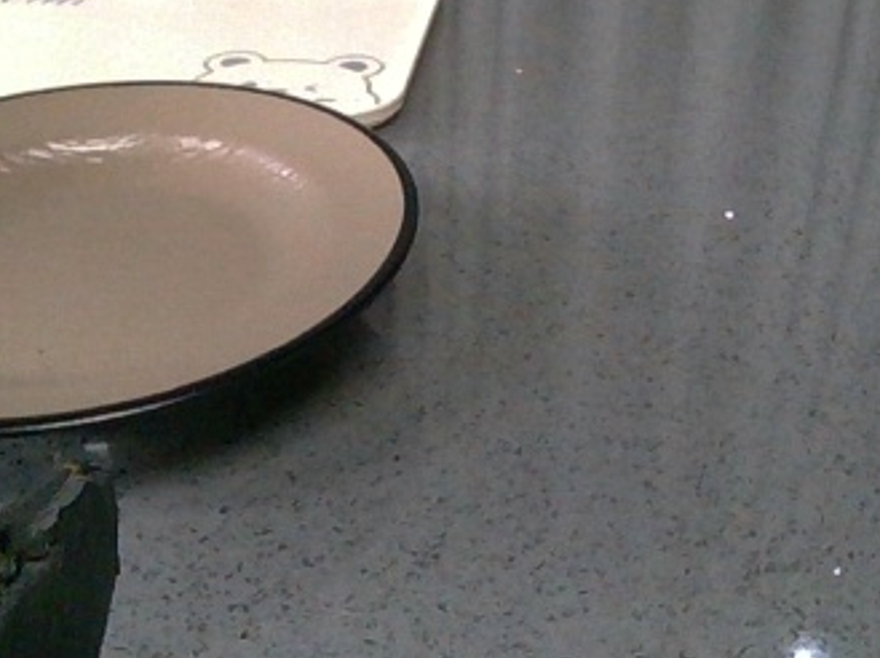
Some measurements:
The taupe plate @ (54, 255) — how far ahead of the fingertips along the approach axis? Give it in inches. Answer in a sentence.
Measured along the approach axis, the fingertips are short of the taupe plate @ (54, 255) by 10.2 in.

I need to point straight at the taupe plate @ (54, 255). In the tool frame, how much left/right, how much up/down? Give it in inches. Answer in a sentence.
To line the gripper up with the taupe plate @ (54, 255) in its own frame, it should move 5.9 in to the left and 4.9 in down.

